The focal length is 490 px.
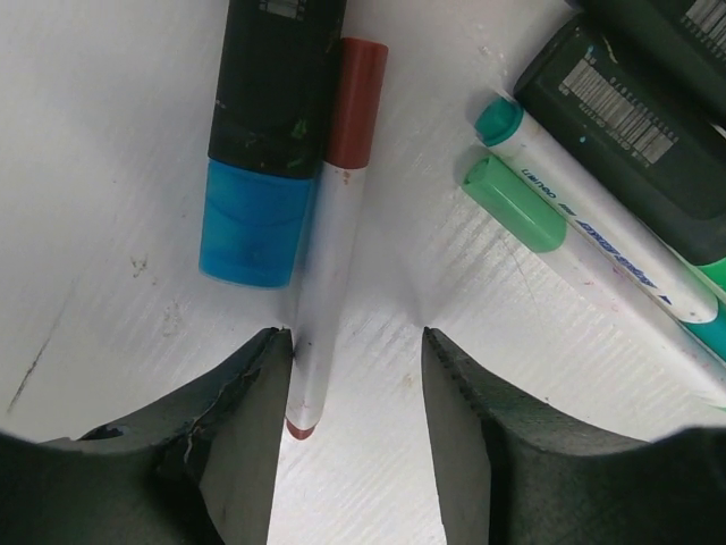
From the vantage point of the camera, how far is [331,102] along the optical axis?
0.119m

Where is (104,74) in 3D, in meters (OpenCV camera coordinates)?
(-0.066, -0.050, 0.124)

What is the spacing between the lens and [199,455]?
6.6 centimetres

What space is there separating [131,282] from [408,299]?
0.084 metres

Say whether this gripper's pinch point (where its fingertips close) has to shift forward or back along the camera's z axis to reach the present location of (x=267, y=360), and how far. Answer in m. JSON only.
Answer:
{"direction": "back", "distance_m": 0.037}

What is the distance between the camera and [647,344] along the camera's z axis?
0.153 metres

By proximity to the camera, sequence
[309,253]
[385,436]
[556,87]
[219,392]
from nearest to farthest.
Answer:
1. [219,392]
2. [556,87]
3. [309,253]
4. [385,436]

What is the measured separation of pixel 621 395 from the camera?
0.168 m

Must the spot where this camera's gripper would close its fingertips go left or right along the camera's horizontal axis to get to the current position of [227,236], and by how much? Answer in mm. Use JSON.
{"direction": "left", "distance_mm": 32}

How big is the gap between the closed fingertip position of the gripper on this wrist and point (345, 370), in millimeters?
17

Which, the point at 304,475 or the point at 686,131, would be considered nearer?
the point at 686,131

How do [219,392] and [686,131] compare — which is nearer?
[219,392]

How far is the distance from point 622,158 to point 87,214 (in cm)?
14.4

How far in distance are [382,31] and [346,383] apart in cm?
10.5

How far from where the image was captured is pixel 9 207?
5.40 inches

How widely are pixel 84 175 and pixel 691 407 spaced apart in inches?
8.19

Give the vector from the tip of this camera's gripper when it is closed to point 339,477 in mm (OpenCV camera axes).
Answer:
(-6, 55, 31)

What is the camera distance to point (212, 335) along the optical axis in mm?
155

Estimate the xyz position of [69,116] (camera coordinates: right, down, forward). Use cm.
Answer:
(-7.7, -4.1, 12.8)

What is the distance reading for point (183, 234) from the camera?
5.57 inches

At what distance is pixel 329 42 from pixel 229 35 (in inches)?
0.88

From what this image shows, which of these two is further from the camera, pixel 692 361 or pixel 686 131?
pixel 692 361

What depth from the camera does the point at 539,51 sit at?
0.404 feet

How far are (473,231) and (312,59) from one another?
0.064 m

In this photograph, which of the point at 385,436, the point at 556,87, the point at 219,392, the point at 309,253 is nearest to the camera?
the point at 219,392

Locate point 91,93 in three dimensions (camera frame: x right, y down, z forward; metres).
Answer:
(-0.070, -0.046, 0.126)

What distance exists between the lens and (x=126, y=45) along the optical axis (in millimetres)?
121
